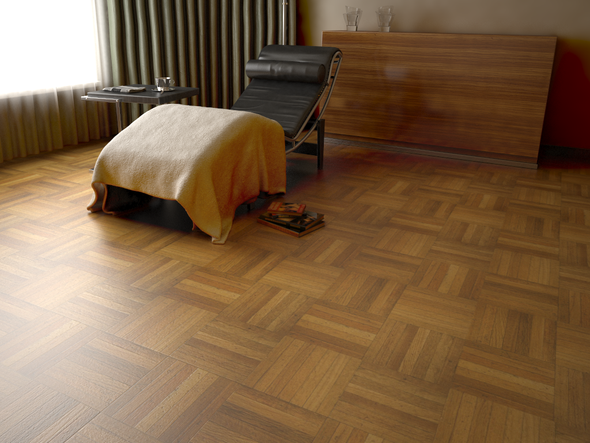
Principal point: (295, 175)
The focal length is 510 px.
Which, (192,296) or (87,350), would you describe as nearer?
(87,350)

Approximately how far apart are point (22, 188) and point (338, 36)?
8.11 ft

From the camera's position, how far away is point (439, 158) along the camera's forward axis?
150 inches

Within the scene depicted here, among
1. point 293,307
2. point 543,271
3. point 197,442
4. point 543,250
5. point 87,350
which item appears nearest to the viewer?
point 197,442

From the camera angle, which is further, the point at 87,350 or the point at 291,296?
the point at 291,296

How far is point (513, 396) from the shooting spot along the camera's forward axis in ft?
4.55

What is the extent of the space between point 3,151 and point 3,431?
262 centimetres

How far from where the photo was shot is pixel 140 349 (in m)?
1.56

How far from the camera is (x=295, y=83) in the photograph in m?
3.48

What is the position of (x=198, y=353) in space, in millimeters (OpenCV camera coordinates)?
(-292, 539, 1541)

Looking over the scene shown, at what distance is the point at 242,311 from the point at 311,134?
294 centimetres

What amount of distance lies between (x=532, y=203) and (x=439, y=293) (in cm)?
130

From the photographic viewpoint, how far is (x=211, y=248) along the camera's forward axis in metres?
2.25

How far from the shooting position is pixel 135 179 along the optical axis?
2396mm

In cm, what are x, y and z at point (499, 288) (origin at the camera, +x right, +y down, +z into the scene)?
(79, 43, 196)

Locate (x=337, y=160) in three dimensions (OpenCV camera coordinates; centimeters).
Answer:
(31, -11, 372)

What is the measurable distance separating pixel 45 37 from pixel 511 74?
3222mm

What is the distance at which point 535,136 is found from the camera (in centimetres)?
352

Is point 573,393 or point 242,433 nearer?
point 242,433

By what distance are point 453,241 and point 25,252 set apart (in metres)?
1.90

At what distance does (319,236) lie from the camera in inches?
94.5

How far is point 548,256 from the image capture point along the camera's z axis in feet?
7.32

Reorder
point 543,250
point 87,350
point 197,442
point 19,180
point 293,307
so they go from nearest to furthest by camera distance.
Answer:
point 197,442, point 87,350, point 293,307, point 543,250, point 19,180
